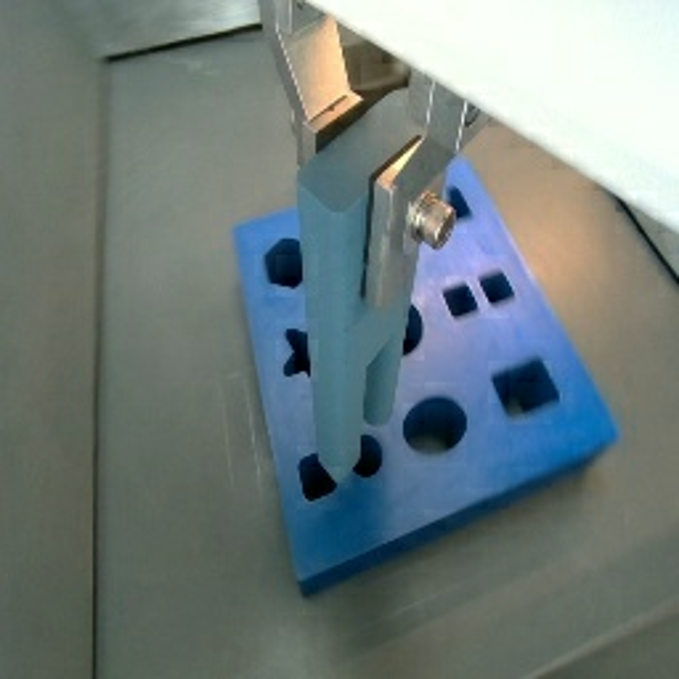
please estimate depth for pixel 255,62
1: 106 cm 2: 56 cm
2: 56 cm
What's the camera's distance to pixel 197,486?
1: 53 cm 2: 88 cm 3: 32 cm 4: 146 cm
3: 32 cm
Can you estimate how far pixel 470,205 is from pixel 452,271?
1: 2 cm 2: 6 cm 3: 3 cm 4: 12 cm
2: 6 cm
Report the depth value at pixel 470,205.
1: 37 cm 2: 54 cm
1: 37 cm
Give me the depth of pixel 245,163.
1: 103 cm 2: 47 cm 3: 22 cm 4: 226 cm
2: 47 cm
